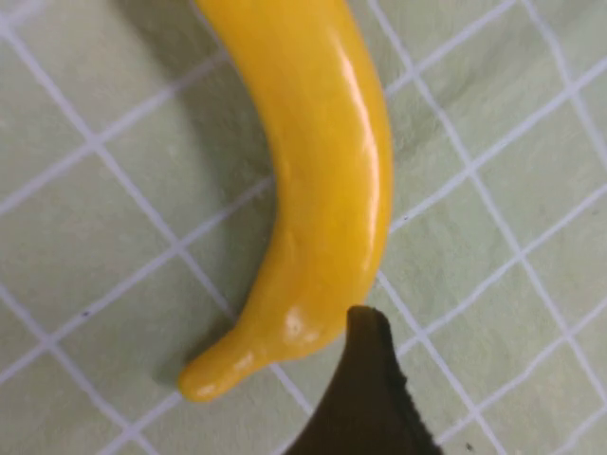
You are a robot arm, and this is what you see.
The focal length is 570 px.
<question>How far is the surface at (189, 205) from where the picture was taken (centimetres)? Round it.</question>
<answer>17 centimetres.</answer>
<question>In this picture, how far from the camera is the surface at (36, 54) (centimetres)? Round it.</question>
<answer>The surface at (36, 54) sits about 16 centimetres away.</answer>
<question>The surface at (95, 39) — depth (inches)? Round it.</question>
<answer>Roughly 6 inches from the viewpoint.</answer>
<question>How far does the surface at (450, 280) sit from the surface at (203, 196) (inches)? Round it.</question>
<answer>About 3 inches, straight-line.</answer>
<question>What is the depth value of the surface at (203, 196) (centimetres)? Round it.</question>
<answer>Close to 17 centimetres.</answer>
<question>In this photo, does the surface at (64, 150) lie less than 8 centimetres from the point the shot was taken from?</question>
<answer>no</answer>
